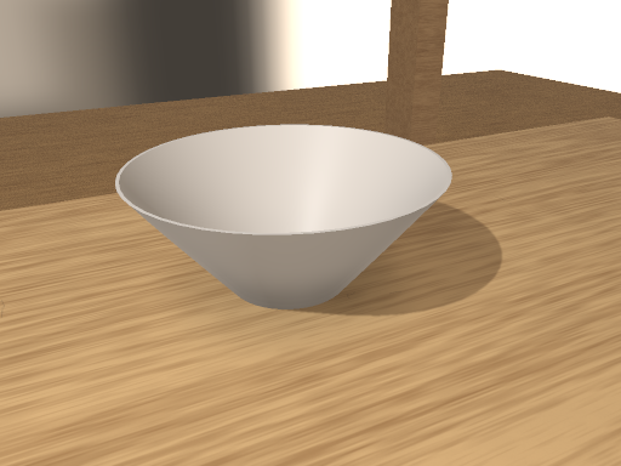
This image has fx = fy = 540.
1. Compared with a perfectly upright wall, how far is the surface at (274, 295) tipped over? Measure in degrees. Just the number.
38
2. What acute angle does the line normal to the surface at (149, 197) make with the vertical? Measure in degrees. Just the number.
53
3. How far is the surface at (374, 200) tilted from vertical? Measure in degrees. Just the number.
37
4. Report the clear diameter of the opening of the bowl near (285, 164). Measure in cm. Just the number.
19.3
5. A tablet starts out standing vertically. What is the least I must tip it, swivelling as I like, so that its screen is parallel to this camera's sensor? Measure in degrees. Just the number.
25
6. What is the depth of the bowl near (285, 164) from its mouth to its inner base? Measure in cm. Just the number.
7.0
